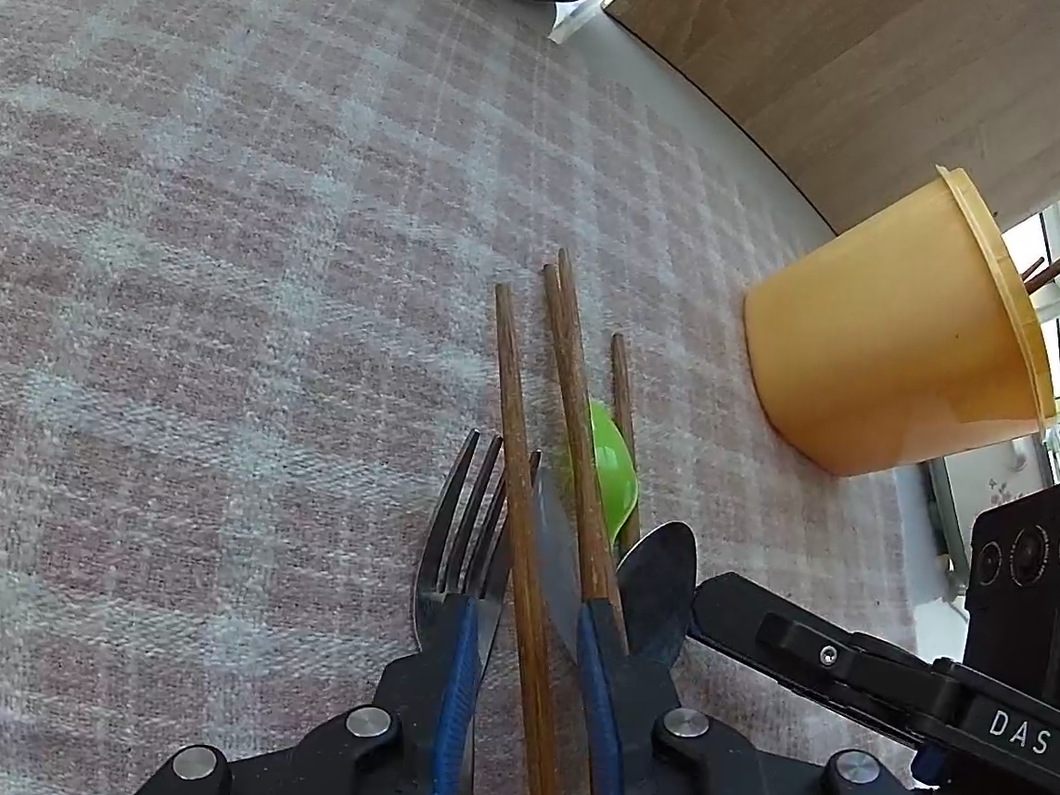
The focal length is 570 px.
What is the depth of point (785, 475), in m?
0.26
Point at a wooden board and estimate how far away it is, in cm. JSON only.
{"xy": [810, 40], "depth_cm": 33.1}
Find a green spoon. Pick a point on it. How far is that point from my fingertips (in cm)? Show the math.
Where the fingertips would meet: pixel (521, 617), depth ≈ 13.1 cm
Green spoon: pixel (614, 467), depth ≈ 16.4 cm
Ahead = object depth - fingertip depth = 16.4 - 13.1 = 3.3 cm
Right of the fingertips ≈ 2.7 cm
Down from the fingertips ≈ -3.5 cm
Straight-line distance = √(ahead² + right² + down²) = √(3.3² + 2.7² + (-3.5)²) = 5.5 cm
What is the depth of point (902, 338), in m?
0.20
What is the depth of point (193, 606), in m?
0.10
